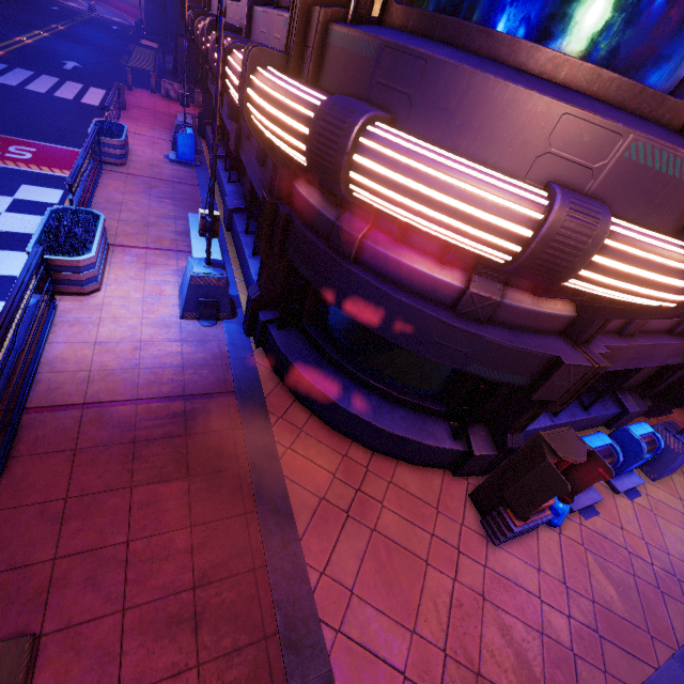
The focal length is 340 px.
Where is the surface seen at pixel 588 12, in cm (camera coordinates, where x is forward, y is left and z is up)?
(311, -224, 300)

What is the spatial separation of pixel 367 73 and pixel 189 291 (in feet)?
16.7

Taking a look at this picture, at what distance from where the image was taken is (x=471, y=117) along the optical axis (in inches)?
128

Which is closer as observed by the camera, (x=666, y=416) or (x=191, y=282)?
(x=191, y=282)

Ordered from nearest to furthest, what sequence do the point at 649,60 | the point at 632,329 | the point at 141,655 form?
1. the point at 649,60
2. the point at 141,655
3. the point at 632,329

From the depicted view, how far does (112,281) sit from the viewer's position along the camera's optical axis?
752 cm

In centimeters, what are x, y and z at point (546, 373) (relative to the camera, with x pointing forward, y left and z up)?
(472, -282, -44)

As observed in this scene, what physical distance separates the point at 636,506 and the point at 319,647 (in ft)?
23.5

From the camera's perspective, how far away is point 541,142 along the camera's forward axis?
3141mm

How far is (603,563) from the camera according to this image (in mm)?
5871

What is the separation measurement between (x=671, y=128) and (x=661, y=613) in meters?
7.07

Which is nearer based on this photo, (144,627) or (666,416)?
(144,627)

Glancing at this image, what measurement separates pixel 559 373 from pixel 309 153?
4189mm

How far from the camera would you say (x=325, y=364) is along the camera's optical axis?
637 cm

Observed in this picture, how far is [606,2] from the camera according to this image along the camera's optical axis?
3049mm

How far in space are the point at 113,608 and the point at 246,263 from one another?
6994 millimetres

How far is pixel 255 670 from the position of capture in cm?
366

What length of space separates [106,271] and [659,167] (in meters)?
9.37

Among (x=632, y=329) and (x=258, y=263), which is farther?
(x=258, y=263)

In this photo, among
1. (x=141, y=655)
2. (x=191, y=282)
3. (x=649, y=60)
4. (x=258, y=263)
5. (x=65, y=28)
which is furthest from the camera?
(x=65, y=28)

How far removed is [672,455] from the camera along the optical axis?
761 cm

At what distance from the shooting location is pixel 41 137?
1234 centimetres

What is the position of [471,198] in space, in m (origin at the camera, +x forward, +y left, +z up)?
(3.13, -1.19, 1.32)
